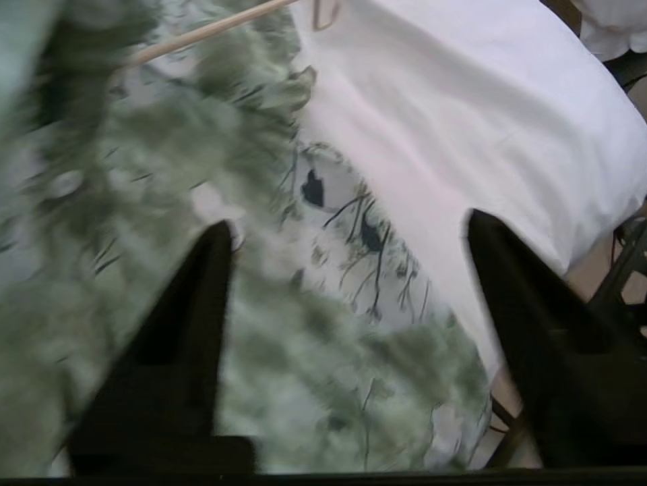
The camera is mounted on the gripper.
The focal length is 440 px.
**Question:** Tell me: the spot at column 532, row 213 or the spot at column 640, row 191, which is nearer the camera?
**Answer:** Comparing how far the spot at column 532, row 213 and the spot at column 640, row 191 are from the camera, the nearer is the spot at column 532, row 213.

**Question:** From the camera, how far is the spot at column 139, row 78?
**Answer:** In camera coordinates, the spot at column 139, row 78 has a depth of 11.2 inches.

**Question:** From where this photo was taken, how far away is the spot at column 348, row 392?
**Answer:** The spot at column 348, row 392 has a depth from the camera of 11.1 inches.

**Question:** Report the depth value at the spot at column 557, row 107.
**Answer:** From the viewpoint of this photo, the spot at column 557, row 107 is 14.3 inches away.

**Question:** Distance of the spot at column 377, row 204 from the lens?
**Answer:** Measured from the camera, the spot at column 377, row 204 is 11.0 inches away.

